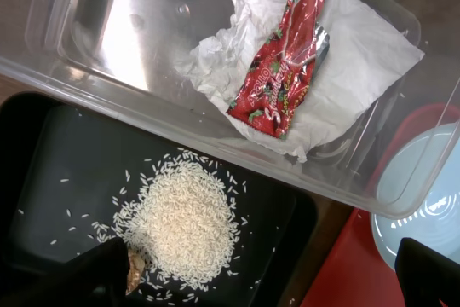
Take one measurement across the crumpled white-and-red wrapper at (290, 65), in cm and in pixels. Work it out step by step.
True size ~ 5.0 cm
Edge pixels: (259, 49), (312, 76)
Size in pixels = sqrt((312 - 259)**2 + (76 - 49)**2) = 59 px
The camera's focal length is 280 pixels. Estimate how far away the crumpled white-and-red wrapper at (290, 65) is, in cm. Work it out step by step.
Distance = focal length * true size / size in pixels = 280 * 5.0 / 59 = 23.7 cm
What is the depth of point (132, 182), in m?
0.264
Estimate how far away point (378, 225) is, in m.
0.309
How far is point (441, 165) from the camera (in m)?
0.191
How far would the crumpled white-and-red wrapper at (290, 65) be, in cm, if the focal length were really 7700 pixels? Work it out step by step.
Distance = focal length * true size / size in pixels = 7700 * 5.0 / 59 = 652.5 cm
